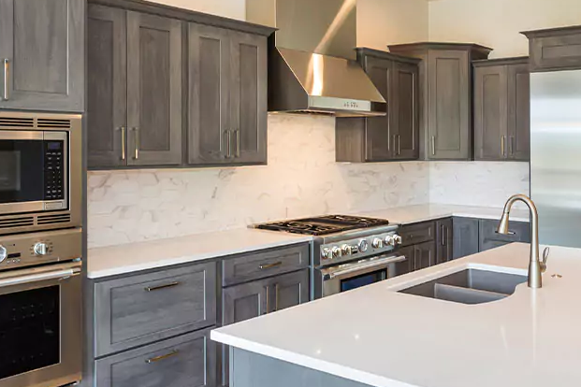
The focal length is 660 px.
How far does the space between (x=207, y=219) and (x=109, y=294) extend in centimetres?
116

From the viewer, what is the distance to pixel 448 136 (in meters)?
5.53

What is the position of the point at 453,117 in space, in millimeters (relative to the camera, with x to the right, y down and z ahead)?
(1401, -656, 5498)

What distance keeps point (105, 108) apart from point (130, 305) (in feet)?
3.19

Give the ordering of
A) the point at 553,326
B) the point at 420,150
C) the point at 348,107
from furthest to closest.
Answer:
the point at 420,150 > the point at 348,107 > the point at 553,326

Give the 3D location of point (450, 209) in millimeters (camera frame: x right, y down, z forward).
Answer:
(1377, 141, 5543)

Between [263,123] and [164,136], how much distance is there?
748mm

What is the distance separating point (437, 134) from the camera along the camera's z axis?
5531mm

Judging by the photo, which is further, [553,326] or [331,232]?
[331,232]

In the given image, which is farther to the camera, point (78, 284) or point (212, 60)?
point (212, 60)

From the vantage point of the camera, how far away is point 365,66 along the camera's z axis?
195 inches

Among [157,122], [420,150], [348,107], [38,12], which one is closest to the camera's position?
[38,12]

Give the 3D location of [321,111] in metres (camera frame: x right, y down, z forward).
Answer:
(0.21, -0.55, 4.39)

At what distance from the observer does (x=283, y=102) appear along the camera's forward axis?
13.9 ft

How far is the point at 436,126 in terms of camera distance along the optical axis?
5528mm

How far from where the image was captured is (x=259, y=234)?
4.22 meters

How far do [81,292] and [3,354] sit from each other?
39cm

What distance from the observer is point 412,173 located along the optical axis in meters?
5.97

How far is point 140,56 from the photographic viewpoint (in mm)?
3533

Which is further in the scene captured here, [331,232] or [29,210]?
[331,232]

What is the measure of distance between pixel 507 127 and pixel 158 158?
10.0ft

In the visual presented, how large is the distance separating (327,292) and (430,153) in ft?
6.34

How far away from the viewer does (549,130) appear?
463 centimetres
